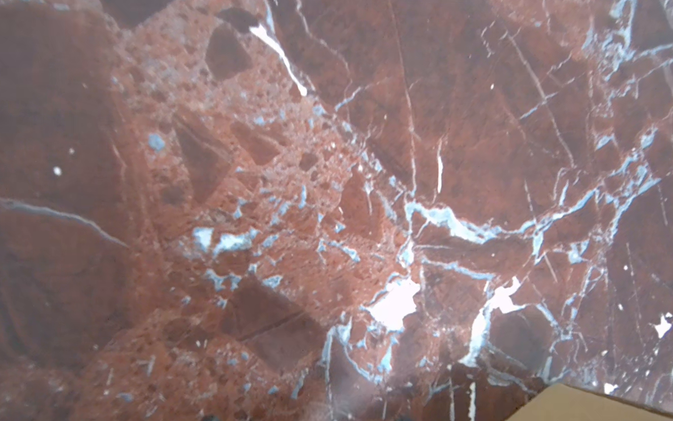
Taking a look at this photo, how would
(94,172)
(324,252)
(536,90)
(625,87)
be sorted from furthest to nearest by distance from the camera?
(625,87) > (536,90) > (324,252) > (94,172)

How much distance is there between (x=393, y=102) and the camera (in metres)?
0.139

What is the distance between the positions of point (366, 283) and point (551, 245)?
9.4 cm

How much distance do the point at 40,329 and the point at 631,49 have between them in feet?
0.946

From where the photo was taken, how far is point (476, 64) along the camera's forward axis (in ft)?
0.521

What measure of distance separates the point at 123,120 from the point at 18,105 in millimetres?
26

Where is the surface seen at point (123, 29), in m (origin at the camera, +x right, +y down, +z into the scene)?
(-0.065, -0.051, 0.103)

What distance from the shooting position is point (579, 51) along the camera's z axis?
18.9 cm

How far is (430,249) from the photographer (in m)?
0.135

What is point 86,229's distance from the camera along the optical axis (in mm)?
90

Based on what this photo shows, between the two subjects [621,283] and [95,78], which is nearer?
[95,78]

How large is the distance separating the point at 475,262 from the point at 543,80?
9.2 centimetres

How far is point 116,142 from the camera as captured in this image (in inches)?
3.82

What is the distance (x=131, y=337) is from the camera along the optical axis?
0.090 metres

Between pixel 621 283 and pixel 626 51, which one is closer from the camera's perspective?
pixel 621 283

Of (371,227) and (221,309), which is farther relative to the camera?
(371,227)

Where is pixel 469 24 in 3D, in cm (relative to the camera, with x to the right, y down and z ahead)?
(5.6, -7.4, 16.1)

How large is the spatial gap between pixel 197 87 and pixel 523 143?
0.138 m

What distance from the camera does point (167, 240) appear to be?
3.87 inches

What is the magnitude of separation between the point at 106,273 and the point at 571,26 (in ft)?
0.750

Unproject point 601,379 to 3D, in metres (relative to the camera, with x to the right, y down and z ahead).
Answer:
(0.120, 0.073, 0.162)

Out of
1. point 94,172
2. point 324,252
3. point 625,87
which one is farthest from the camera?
point 625,87

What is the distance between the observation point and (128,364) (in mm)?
89
